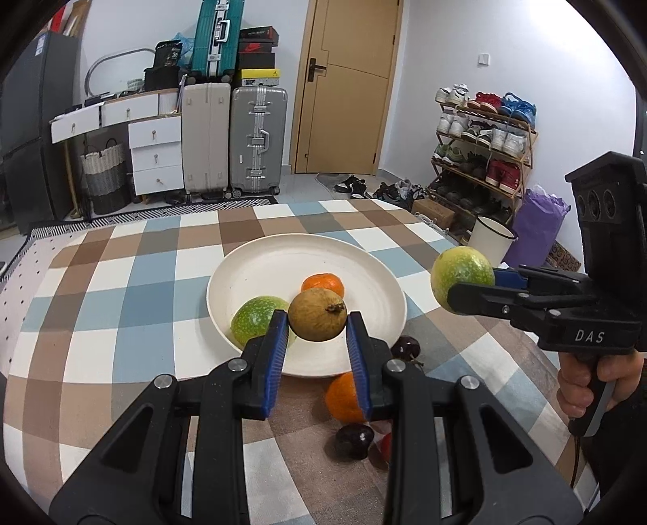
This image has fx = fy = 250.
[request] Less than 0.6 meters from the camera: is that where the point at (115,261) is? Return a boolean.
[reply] True
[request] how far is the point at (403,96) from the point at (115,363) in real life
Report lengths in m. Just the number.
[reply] 2.97
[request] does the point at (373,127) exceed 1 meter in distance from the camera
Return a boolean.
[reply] True
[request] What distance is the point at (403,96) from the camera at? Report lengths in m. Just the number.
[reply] 2.21
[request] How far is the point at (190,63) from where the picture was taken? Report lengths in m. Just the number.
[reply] 1.20
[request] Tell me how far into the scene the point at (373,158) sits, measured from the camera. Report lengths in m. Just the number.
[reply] 2.69
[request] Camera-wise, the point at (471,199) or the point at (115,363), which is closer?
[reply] point at (115,363)
